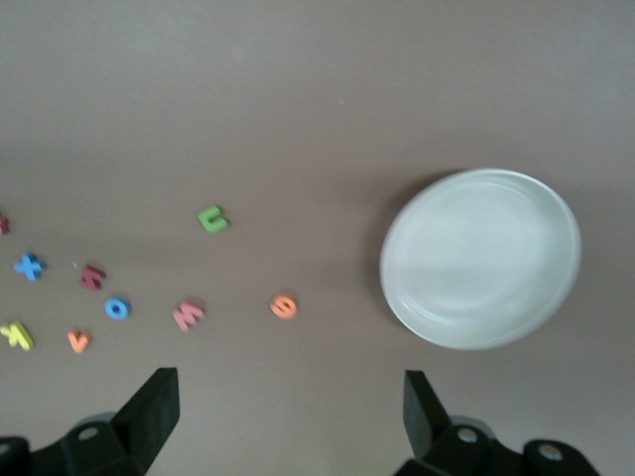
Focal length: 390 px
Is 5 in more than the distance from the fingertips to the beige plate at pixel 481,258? no
